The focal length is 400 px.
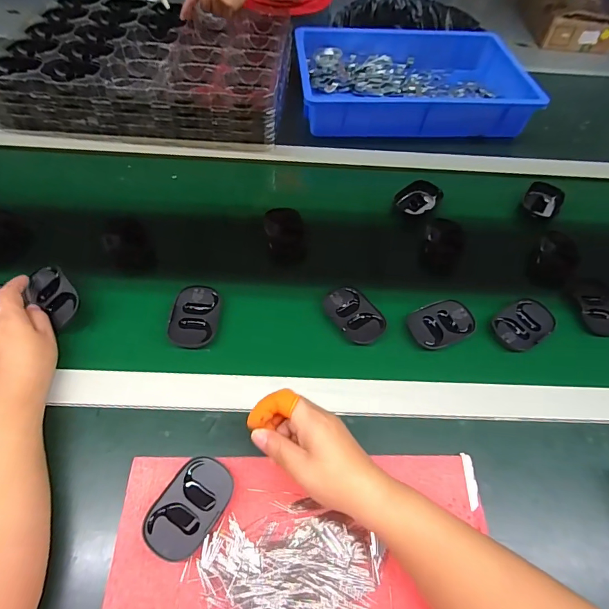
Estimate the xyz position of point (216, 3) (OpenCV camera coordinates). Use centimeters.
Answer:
(-16.9, -58.1, 76.5)

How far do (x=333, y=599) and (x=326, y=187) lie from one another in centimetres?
68.4

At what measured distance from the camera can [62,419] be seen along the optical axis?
1.364 ft

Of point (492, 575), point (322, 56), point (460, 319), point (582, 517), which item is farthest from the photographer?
point (322, 56)

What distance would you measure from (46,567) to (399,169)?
788 millimetres

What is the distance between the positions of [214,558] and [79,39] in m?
0.87

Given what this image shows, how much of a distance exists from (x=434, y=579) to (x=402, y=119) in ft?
2.26

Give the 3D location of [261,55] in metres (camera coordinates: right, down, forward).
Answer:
(-0.082, -0.475, 0.755)

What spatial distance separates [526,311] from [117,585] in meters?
0.55

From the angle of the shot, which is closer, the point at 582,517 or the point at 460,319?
the point at 582,517

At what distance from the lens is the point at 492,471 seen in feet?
1.40

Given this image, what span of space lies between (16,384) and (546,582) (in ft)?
1.62

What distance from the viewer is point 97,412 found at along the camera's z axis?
42.3cm

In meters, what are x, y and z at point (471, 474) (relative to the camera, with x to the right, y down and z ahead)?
(0.172, 0.175, 0.408)

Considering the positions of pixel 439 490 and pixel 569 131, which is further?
pixel 569 131

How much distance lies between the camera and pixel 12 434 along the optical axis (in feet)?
1.18

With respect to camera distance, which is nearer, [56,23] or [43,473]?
[43,473]

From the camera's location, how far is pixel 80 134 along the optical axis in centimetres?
67.6

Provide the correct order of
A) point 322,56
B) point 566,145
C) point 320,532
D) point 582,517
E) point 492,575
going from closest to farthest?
point 492,575, point 320,532, point 582,517, point 566,145, point 322,56

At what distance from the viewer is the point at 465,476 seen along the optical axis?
40.7cm

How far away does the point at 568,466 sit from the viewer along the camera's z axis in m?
0.43

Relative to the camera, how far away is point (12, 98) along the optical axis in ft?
2.15

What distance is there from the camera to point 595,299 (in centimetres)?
55.4
